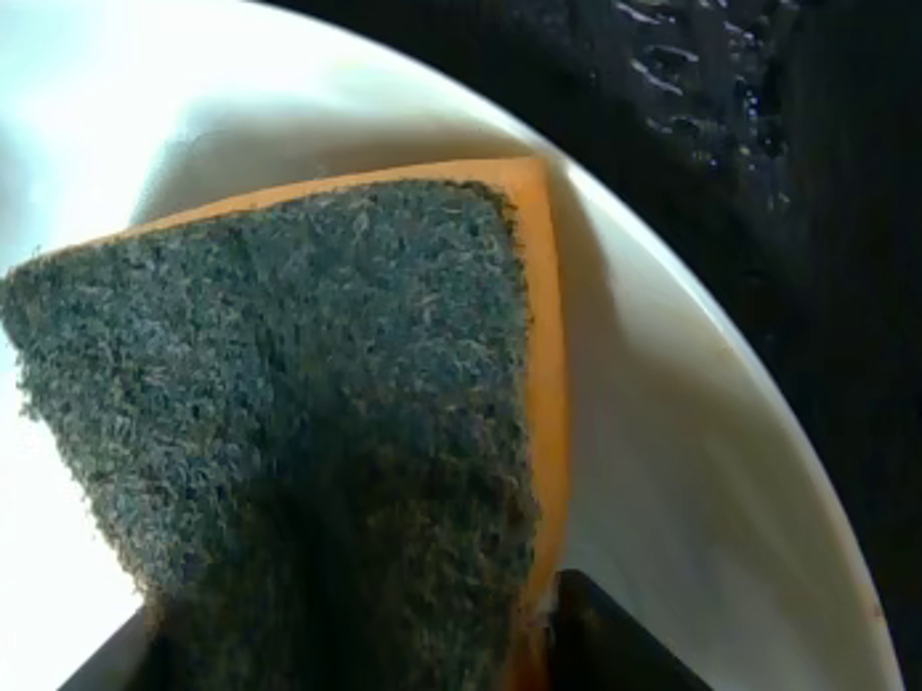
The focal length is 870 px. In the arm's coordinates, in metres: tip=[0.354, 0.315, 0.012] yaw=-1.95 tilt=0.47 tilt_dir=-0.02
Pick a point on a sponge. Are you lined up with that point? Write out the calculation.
Sponge: at (301, 447)
Spot straight below the gripper: (346, 653)
Gap right in the image ≈ -0.002 m
Gap up in the image ≈ 0.024 m
Image right, in the arm's axes = (cos(yaw), sin(yaw)) = (cos(-1.95), sin(-1.95)) = (-0.370, -0.929)
Image up, in the arm's axes = (-sin(yaw), cos(yaw)) = (0.929, -0.370)
Move = gap right * image right + gap up * image up = -0.002 * (-0.370, -0.929) + 0.024 * (0.929, -0.370) = (0.023, -0.007) m
Target = tip + move = (0.354, 0.315) + (0.023, -0.007) = (0.377, 0.308) m
Length of the move = sqrt(0.023^2 + (-0.007)^2) = 0.024 m
Lined up (within 0.02 m)? 0.024 >= 0.02, so no
